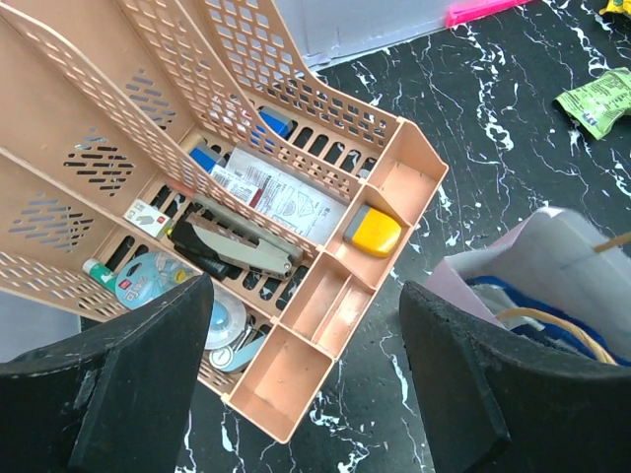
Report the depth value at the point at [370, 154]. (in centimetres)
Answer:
48.4
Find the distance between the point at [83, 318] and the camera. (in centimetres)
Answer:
47.3
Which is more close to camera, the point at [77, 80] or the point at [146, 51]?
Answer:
point at [77, 80]
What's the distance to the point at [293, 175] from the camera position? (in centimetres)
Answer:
46.6
